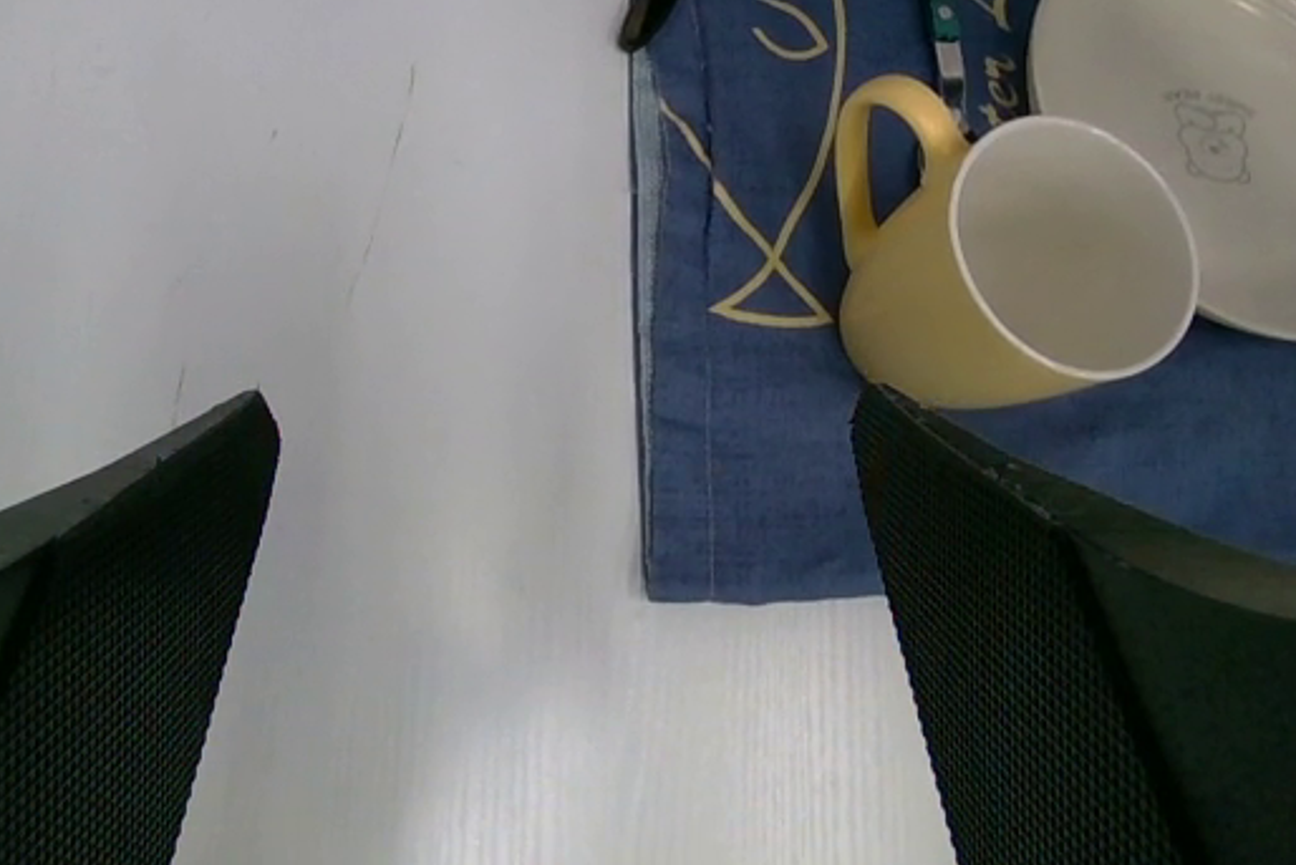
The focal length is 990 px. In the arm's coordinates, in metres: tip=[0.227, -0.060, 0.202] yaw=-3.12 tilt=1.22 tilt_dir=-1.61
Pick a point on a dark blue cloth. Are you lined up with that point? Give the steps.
Dark blue cloth: pixel (1239, 440)
Where the gripper would land if lowered straight down: (480, 528)
Gap right in the picture ≈ 0.289 m
Gap up in the picture ≈ 0.035 m
Picture right, in the arm's axes = (cos(yaw), sin(yaw)) = (cos(-3.12), sin(-3.12)) = (-1.000, -0.022)
Picture up, in the arm's axes = (-sin(yaw), cos(yaw)) = (0.022, -1.000)
Move = gap right × picture right + gap up × picture up = 0.289 × (-1.000, -0.022) + 0.035 × (0.022, -1.000) = (-0.288, -0.041) m
Target = tip + move = (0.227, -0.060) + (-0.288, -0.041) = (-0.061, -0.101) m
Distance to move = √((-0.288)² + (-0.041)²) = 0.291 m
Lined up (within 0.02 m)? 0.291 ≥ 0.02, so no
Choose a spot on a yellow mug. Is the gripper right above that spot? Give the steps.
Yellow mug: pixel (1032, 276)
Where the gripper would land if lowered straight down: (480, 528)
Gap right in the picture ≈ 0.183 m
Gap up in the picture ≈ 0.081 m
Picture right, in the arm's axes = (cos(yaw), sin(yaw)) = (cos(-3.12), sin(-3.12)) = (-1.000, -0.022)
Picture up, in the arm's axes = (-sin(yaw), cos(yaw)) = (0.022, -1.000)
Move = gap right × picture right + gap up × picture up = 0.183 × (-1.000, -0.022) + 0.081 × (0.022, -1.000) = (-0.181, -0.085) m
Target = tip + move = (0.227, -0.060) + (-0.181, -0.085) = (0.046, -0.145) m
Distance to move = √((-0.181)² + (-0.085)²) = 0.200 m
Lined up (within 0.02 m)? 0.200 ≥ 0.02, so no
